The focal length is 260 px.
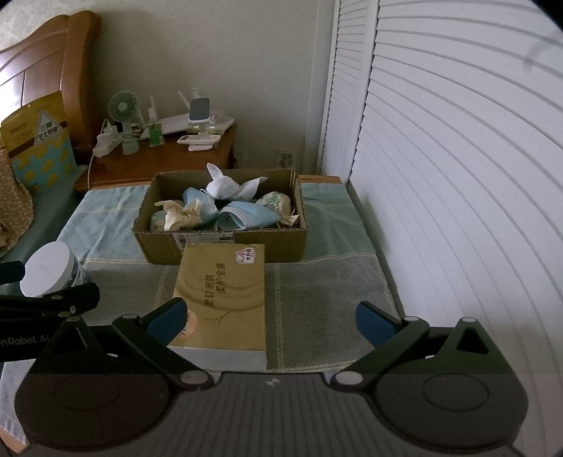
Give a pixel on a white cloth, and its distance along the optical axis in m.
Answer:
(229, 186), 0.380 m

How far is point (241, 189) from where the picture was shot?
38.8 centimetres

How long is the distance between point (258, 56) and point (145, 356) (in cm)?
97.1

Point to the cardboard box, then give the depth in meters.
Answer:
(225, 243), 0.315 meters

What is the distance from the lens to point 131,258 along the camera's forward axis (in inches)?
14.00

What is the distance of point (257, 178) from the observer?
405mm

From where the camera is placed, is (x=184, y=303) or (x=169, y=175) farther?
(x=169, y=175)

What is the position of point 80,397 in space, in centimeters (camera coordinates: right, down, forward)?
(-4.4, 3.5, 3.9)

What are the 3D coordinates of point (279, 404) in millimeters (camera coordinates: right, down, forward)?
(1, 34, 47)

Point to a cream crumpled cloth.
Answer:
(176, 214)

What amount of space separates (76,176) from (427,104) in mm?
963

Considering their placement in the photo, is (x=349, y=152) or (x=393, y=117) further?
(x=349, y=152)

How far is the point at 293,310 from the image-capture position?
12.02 inches

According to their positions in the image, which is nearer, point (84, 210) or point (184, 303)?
point (184, 303)

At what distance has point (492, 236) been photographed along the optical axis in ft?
0.54

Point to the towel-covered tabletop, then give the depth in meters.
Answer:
(324, 295), 0.317 meters

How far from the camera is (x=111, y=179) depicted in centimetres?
62.3

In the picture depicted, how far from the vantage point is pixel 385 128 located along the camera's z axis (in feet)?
1.18

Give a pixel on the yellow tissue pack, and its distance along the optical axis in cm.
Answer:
(223, 299), 24.5 cm

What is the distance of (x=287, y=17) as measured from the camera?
646 mm

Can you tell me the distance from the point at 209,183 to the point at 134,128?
0.58m

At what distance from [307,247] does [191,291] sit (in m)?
0.19
